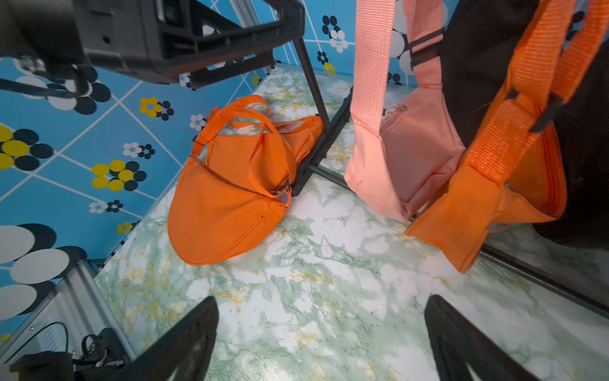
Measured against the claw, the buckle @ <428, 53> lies right.
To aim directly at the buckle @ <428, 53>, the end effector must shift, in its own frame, up.
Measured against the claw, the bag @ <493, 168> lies right.
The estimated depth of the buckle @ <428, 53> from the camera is 12.1 inches.
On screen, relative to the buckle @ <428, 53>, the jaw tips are lower.
